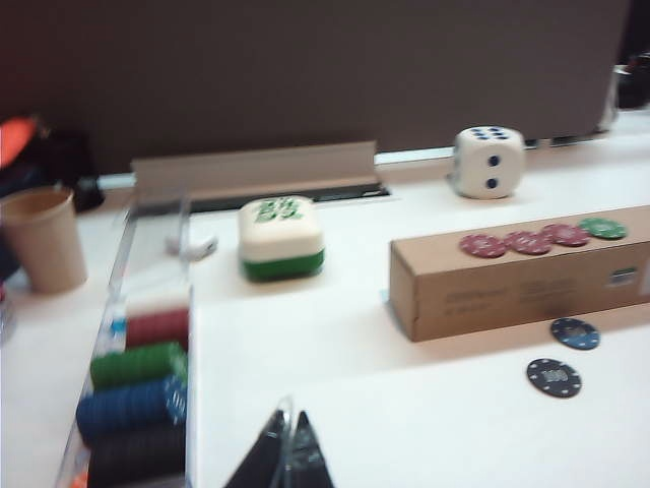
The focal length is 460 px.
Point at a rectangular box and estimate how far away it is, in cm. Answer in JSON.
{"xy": [448, 292], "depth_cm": 37.5}
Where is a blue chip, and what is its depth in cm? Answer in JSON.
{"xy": [574, 332], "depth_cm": 39.3}
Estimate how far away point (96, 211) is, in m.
0.655
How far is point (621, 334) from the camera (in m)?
0.392
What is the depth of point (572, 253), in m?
0.385
